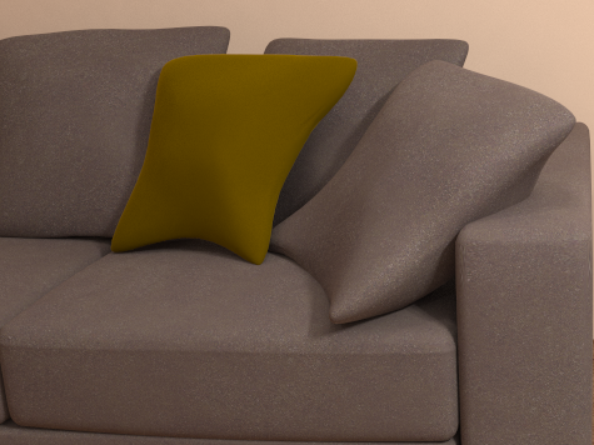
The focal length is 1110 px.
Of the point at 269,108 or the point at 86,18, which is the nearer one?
the point at 269,108

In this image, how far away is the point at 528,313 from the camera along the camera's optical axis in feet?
7.04

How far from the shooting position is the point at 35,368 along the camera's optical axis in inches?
96.0

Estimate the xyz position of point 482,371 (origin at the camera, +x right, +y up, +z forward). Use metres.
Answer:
(0.37, -0.30, 2.20)

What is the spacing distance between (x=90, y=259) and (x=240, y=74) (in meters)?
0.65

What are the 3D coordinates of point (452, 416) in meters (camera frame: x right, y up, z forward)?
(0.32, -0.40, 2.25)

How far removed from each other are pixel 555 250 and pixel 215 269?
0.89 meters

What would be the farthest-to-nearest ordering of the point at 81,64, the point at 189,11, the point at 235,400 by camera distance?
1. the point at 189,11
2. the point at 81,64
3. the point at 235,400

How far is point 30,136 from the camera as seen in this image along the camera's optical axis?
314 cm

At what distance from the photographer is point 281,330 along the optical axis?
2300mm

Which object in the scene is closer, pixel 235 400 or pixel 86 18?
pixel 235 400

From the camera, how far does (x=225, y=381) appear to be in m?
2.33

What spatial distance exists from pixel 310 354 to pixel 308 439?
20 cm

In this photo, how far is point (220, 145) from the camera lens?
2.71 metres

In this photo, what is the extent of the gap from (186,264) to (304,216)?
325 mm

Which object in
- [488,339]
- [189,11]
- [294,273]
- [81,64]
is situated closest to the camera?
[488,339]

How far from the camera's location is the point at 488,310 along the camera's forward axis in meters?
2.16

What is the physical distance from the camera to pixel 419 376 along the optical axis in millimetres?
2228

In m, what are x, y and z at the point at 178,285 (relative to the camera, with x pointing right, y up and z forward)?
(-0.28, -0.15, 2.58)

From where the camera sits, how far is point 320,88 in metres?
2.71

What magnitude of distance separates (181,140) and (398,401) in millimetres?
932

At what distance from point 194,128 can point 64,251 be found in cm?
55

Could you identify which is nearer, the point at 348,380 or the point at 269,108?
the point at 348,380
